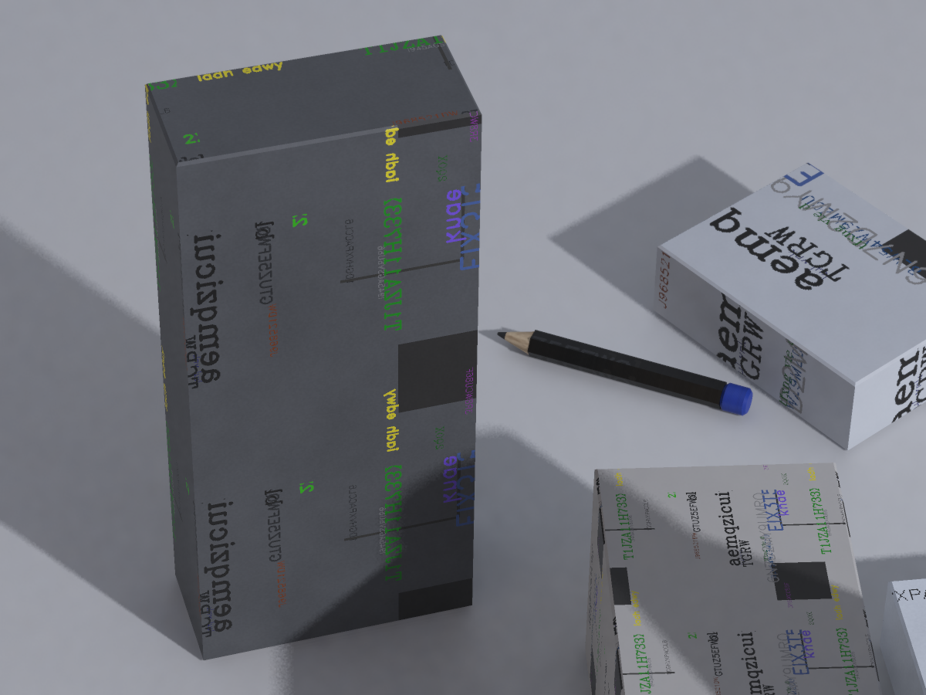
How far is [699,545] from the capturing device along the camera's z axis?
0.917 meters

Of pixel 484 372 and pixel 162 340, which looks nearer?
pixel 162 340

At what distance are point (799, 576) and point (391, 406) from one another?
124mm

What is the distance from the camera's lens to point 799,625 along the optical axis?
894mm

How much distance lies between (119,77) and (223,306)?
32.0 centimetres

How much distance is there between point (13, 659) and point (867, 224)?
316 mm

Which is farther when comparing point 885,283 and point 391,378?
point 885,283

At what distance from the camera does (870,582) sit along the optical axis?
1.011 meters

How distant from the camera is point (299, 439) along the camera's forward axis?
936 mm

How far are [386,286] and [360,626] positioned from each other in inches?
5.10

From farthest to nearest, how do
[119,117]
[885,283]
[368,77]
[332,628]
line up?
[119,117] > [885,283] > [332,628] > [368,77]

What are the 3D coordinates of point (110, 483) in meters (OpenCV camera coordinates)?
(-0.109, 0.042, 1.039)

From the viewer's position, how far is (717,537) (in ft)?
3.015

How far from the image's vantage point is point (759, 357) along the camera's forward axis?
42.07 inches

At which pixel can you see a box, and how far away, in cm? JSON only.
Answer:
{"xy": [319, 339], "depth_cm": 91.4}

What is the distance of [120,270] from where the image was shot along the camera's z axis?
3.665ft

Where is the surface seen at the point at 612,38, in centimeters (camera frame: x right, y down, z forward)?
(5.4, -11.2, 122.0)

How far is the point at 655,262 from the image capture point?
1124 millimetres
